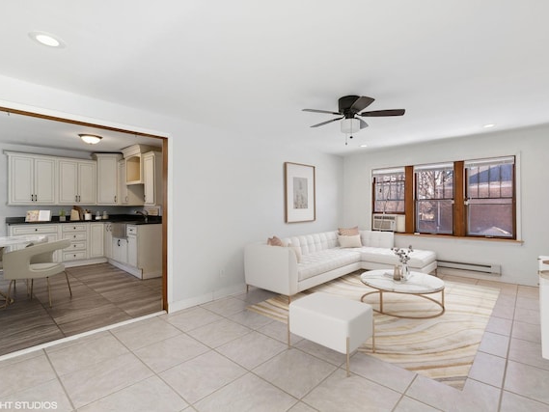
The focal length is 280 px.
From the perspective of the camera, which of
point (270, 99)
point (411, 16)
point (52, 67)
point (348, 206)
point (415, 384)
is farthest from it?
point (348, 206)

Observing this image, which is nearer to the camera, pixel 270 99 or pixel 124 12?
pixel 124 12

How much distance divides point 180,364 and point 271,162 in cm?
352

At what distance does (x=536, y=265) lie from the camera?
435 centimetres

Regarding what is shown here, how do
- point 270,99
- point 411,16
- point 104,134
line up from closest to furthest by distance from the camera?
point 411,16, point 270,99, point 104,134

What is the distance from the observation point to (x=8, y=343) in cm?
294

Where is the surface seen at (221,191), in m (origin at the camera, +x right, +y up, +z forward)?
(-0.79, 0.22, 4.35)

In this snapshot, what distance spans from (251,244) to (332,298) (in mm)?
1907

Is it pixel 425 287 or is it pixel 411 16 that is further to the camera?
pixel 425 287

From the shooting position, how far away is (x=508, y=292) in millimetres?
4090

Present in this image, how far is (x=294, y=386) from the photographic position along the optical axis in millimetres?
2151

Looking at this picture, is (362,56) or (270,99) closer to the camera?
(362,56)

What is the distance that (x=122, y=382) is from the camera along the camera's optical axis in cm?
227

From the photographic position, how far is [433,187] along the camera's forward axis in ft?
18.2

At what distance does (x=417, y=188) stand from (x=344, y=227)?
190 centimetres

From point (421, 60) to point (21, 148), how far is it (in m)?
7.36

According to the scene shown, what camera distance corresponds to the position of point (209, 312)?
3727 mm

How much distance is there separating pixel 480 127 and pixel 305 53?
3.60 meters

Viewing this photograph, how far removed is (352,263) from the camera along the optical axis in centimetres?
507

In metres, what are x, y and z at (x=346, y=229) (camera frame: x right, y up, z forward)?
(1.58, -0.50, 6.09)

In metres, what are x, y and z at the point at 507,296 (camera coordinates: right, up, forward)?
(3.36, -1.31, 3.93)

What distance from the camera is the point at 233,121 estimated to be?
13.1 ft

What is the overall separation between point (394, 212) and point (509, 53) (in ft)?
13.9
